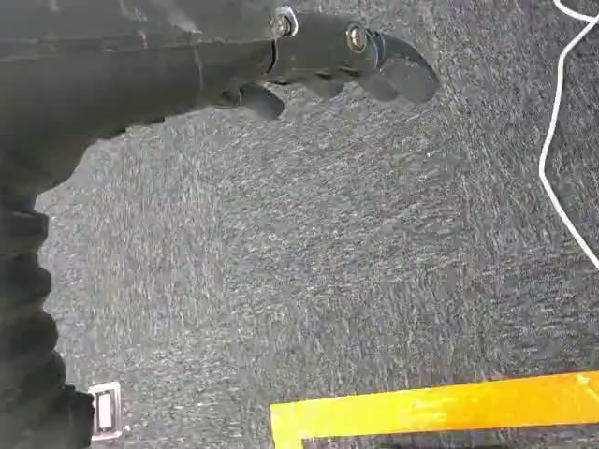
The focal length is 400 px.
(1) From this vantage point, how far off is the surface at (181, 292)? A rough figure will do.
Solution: It's about 105 centimetres away.
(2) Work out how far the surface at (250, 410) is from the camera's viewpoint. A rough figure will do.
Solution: Looks like 85 centimetres.
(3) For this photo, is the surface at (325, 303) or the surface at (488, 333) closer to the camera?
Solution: Closer: the surface at (488, 333)
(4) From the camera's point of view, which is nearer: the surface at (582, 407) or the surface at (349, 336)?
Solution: The surface at (582, 407) is closer.
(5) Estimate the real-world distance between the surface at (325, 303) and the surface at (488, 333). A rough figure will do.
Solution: Around 31 centimetres, point to point.
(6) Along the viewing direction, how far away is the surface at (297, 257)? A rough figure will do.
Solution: 84 centimetres, roughly.
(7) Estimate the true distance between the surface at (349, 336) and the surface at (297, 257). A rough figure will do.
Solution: My estimate is 20 centimetres.
